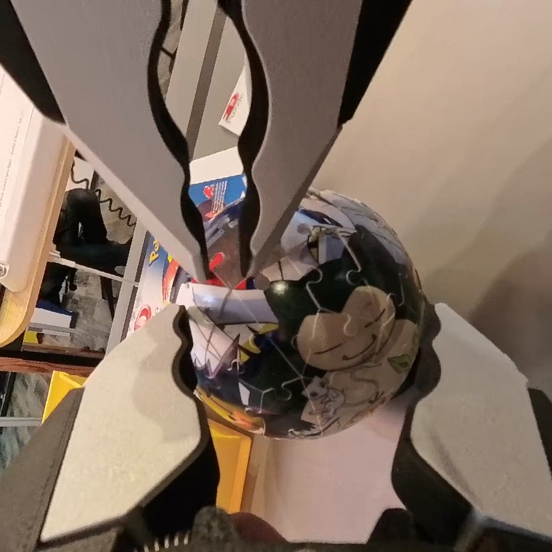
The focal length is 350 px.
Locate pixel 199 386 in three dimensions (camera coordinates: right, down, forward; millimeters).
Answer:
(-32, 48, 147)

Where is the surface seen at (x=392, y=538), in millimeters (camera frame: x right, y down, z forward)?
(19, 42, 48)

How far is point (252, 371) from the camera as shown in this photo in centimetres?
13.0

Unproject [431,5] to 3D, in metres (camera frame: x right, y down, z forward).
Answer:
(0.114, -0.189, 0.273)

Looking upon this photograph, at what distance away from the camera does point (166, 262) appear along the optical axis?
1.230 ft

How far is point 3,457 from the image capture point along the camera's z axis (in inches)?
194.67

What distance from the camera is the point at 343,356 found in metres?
0.128

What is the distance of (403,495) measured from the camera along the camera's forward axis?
0.067 meters

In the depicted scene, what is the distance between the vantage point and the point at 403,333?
5.43 inches

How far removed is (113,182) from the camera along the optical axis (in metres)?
0.098

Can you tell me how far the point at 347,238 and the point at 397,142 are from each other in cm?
15.8

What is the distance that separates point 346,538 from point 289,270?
0.184 m

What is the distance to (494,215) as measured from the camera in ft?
0.624

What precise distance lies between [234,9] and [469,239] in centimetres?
17.2

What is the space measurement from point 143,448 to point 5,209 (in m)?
0.350

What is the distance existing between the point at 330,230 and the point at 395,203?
12.8cm

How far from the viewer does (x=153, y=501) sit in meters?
0.058
